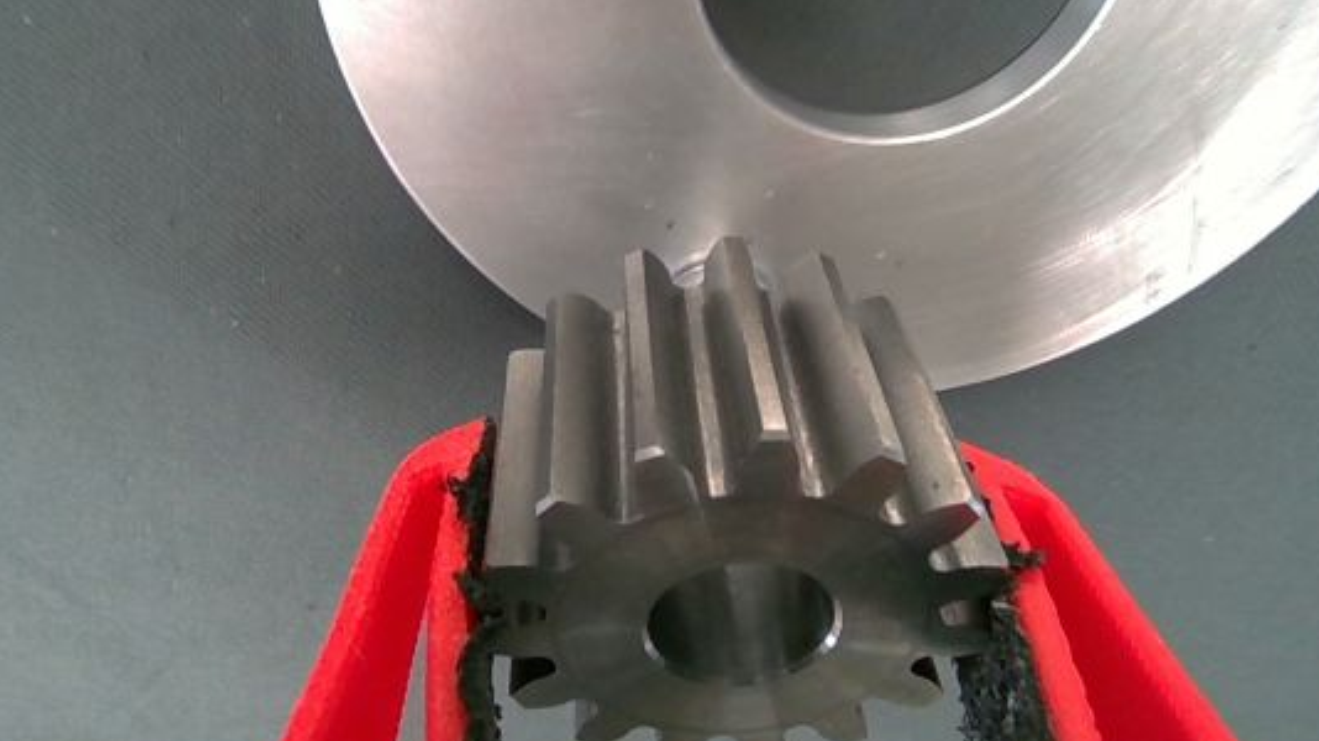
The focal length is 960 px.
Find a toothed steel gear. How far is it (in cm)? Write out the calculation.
Location: (739, 544)
Endpoints: (487, 539), (963, 469)
Apparent size = sqrt((963 - 487)**2 + (539 - 469)**2) = 481 px
Physical size ~ 3.7 cm
Distance = focal length * physical size / apparent size = 960 * 3.7 / 481 = 7.4 cm
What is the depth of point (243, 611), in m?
0.177
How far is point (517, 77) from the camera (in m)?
0.116
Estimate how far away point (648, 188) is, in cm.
12.4
